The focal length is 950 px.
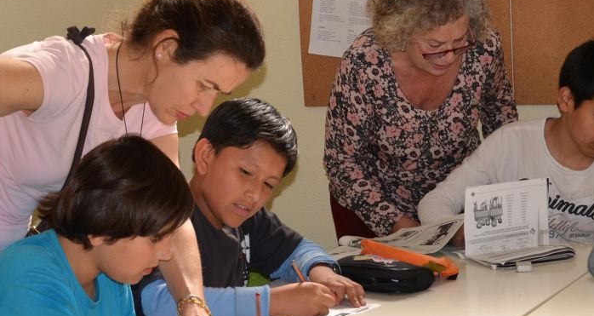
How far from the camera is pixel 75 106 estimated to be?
1.88 m

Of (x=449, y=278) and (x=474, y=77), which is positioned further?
(x=474, y=77)

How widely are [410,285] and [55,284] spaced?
84 cm

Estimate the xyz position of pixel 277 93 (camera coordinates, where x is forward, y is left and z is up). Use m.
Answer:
(3.82, 0.08, 0.26)

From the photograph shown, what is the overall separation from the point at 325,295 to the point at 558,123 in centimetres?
112

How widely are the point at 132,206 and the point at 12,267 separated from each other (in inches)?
8.6

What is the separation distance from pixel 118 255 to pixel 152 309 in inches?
12.3

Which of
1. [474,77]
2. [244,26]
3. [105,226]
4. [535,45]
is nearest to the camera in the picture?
[105,226]

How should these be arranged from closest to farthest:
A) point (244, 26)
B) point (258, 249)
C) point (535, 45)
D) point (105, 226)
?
point (105, 226)
point (244, 26)
point (258, 249)
point (535, 45)

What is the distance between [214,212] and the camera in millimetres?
2114

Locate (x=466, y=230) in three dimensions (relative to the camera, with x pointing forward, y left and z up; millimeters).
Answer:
(2339, -416, -178)

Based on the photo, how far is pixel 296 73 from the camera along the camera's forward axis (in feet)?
12.4

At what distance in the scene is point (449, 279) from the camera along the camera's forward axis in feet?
7.20

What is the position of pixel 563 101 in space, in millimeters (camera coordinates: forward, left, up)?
(2694, -749, 158)

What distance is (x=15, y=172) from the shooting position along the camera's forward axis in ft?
6.40

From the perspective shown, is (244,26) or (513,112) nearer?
(244,26)

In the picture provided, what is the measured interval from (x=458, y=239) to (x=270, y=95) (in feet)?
4.94

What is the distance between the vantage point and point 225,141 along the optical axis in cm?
213

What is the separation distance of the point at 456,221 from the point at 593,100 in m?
0.52

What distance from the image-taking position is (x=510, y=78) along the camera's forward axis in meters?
3.44

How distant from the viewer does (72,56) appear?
1888 mm

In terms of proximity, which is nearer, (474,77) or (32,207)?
(32,207)

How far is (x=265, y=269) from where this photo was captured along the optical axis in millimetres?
2374
